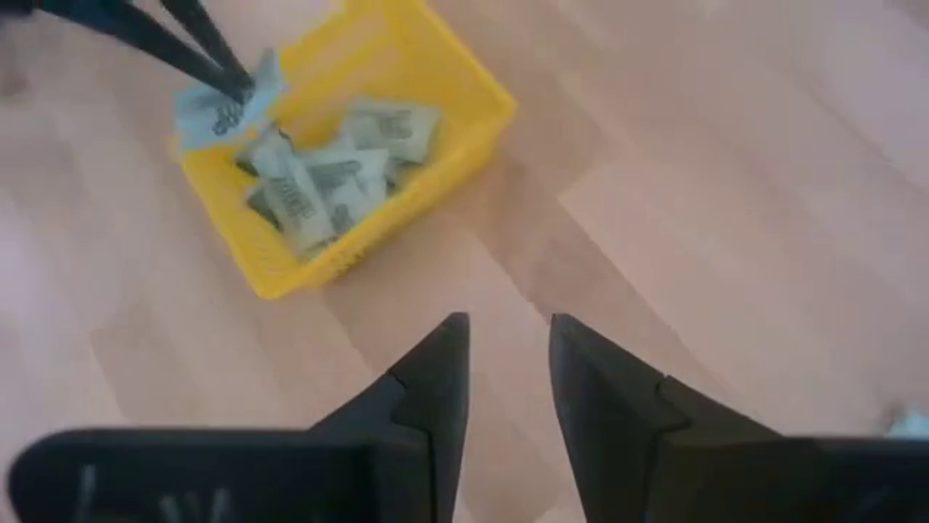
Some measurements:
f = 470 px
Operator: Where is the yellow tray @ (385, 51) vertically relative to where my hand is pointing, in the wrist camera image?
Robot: Up 7.4 cm.
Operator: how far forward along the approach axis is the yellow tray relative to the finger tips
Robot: Around 21.2 cm.
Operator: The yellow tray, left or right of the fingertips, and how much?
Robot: Left 5.8 cm.
